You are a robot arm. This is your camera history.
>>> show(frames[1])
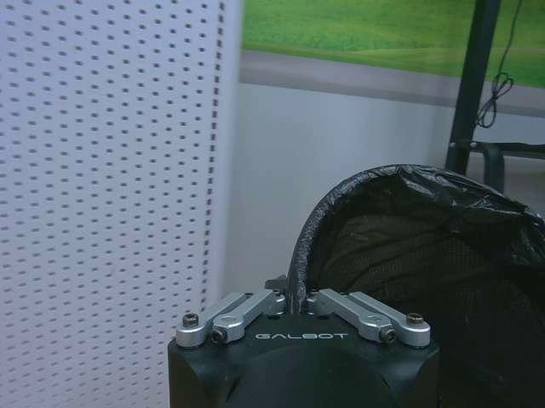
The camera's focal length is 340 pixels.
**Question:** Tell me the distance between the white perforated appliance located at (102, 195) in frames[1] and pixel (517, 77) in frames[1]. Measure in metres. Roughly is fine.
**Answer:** approx. 1.19 m

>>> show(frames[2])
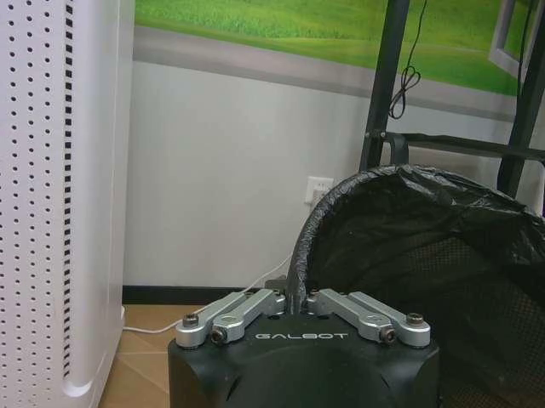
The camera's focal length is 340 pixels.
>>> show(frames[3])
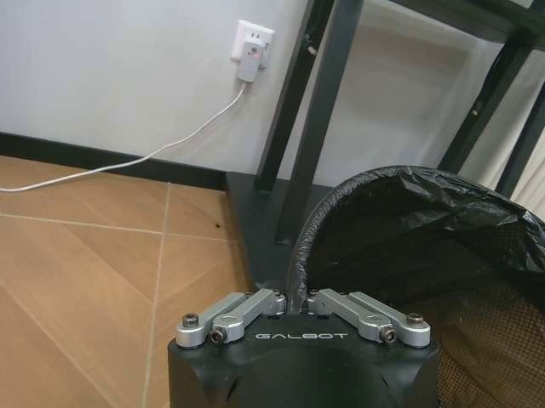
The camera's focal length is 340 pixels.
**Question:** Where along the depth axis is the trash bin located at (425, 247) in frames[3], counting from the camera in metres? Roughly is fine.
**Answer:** approx. 0.26 m

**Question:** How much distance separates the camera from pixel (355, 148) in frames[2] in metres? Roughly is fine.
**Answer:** approx. 1.05 m

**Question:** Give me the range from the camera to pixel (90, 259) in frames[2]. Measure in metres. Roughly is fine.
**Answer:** approx. 0.47 m

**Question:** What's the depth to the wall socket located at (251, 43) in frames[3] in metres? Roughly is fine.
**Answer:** approx. 0.76 m

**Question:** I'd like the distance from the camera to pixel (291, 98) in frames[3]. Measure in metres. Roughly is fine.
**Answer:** approx. 0.72 m

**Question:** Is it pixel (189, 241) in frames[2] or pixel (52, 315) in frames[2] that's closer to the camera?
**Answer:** pixel (52, 315) in frames[2]

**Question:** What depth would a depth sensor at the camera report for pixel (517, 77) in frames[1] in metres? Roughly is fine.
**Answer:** approx. 1.01 m

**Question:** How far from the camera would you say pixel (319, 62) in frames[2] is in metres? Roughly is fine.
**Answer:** approx. 0.97 m

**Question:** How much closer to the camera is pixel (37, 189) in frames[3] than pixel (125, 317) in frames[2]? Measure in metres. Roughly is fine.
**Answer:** 0.20 m

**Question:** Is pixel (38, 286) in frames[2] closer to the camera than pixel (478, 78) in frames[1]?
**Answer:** yes

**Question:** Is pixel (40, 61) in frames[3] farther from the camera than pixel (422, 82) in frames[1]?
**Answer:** no

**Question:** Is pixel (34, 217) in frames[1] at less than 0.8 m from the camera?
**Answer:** yes

